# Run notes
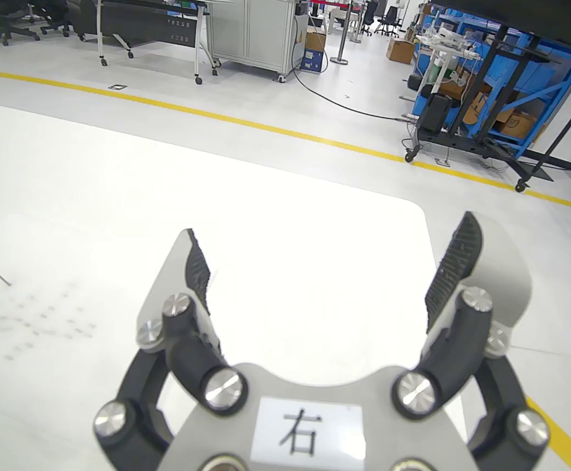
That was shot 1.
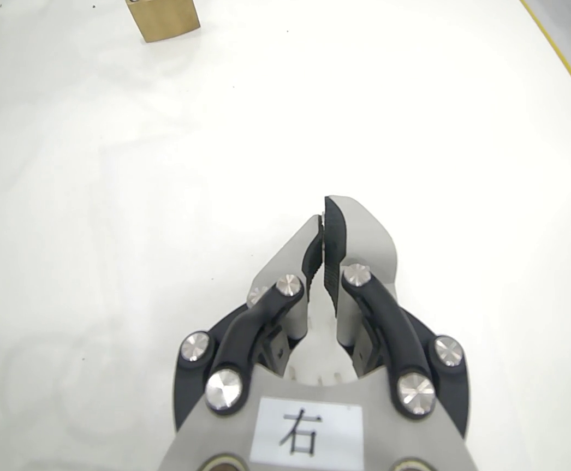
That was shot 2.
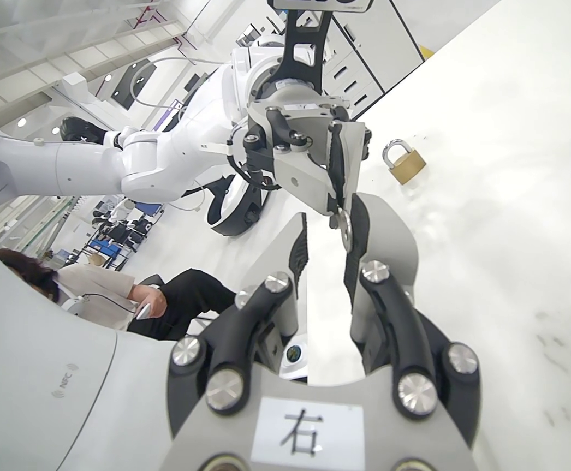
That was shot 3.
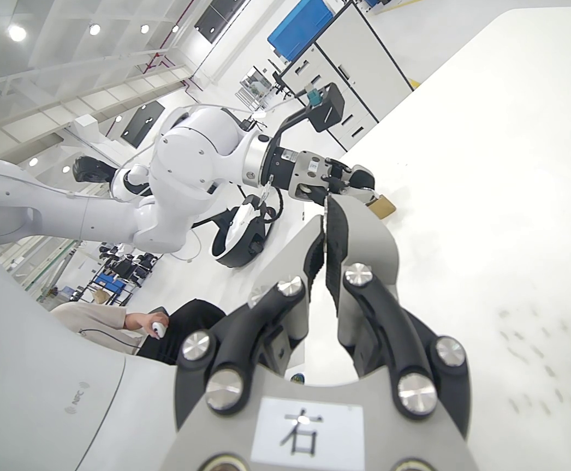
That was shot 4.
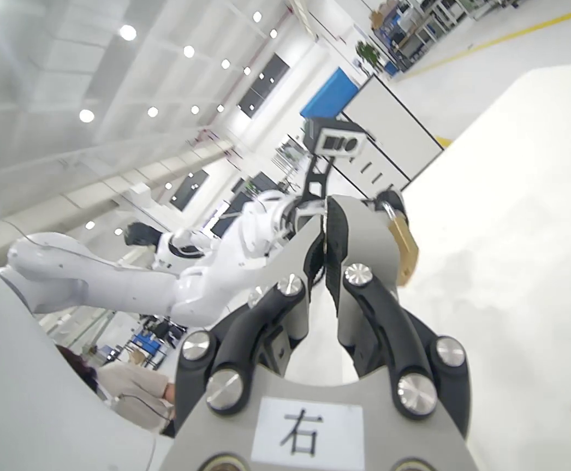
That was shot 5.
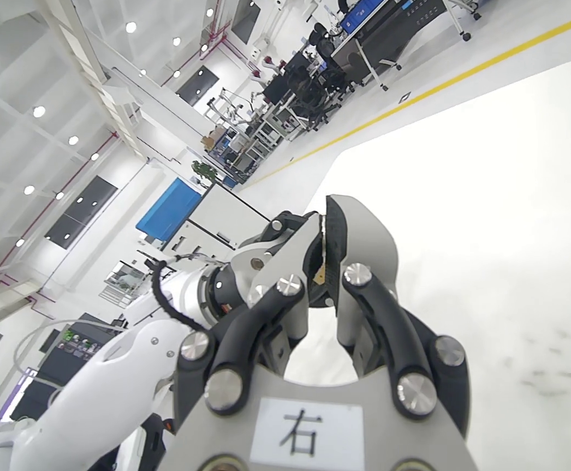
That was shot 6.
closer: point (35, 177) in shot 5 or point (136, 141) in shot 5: point (35, 177) in shot 5
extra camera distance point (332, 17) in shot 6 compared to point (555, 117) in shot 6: 311.1 cm
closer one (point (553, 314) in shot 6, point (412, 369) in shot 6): point (412, 369) in shot 6
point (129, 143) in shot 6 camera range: 580.2 cm
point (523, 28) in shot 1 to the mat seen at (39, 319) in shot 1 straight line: 239.3 cm
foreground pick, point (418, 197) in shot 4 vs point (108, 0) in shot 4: point (418, 197) in shot 4
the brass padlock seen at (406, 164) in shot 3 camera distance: 32.9 cm
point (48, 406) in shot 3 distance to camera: 29.7 cm
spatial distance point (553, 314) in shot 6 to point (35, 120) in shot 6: 557.0 cm
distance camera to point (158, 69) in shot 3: 508.7 cm
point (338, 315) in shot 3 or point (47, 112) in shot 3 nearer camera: point (338, 315) in shot 3
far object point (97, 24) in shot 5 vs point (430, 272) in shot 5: point (97, 24) in shot 5
